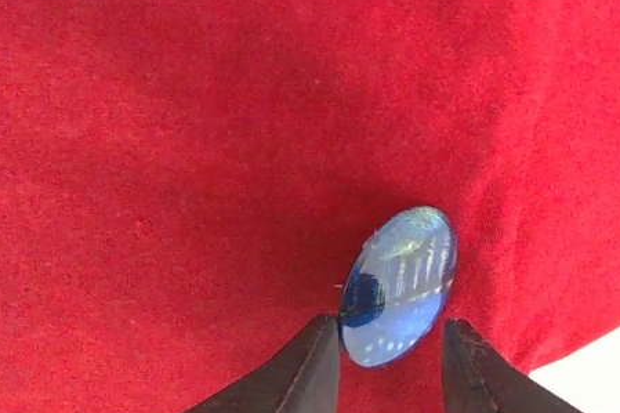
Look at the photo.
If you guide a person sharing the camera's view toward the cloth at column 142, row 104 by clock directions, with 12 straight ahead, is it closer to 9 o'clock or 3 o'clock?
9 o'clock.
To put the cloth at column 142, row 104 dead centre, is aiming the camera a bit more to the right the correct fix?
No.
